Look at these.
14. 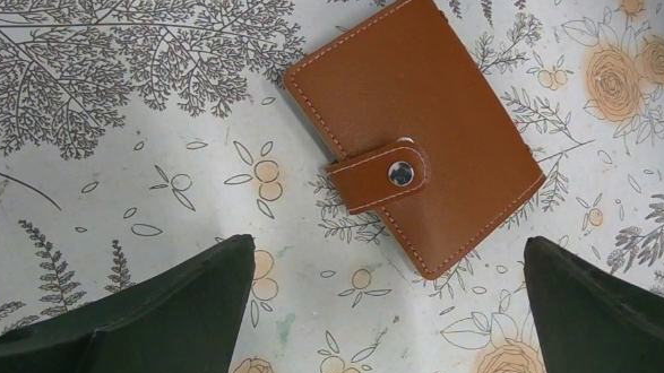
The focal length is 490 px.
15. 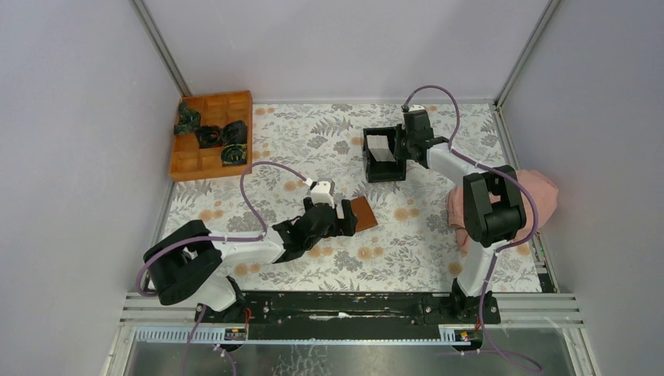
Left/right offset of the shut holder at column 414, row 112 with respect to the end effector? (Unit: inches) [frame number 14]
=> Right 0.4 inches
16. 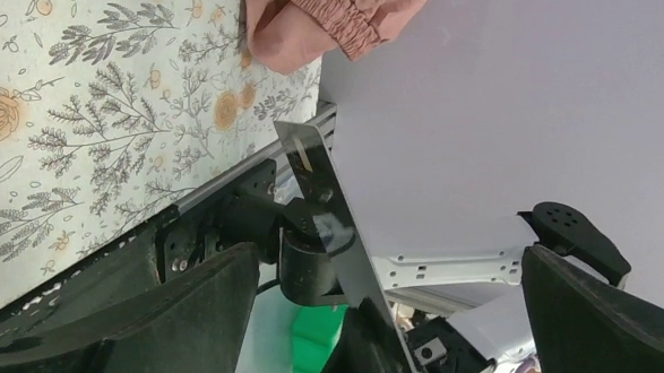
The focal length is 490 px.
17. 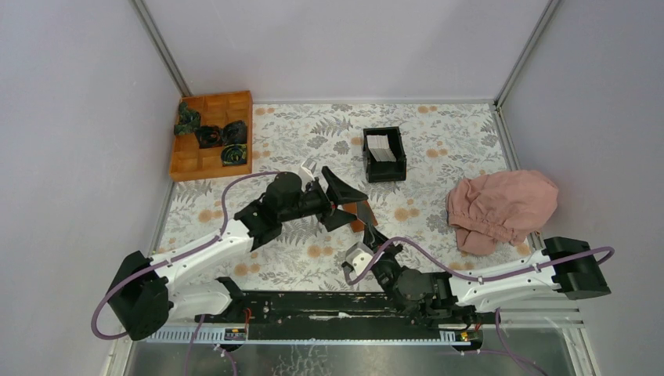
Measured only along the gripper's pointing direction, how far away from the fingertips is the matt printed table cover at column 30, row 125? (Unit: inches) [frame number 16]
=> Approx. 4.6 inches
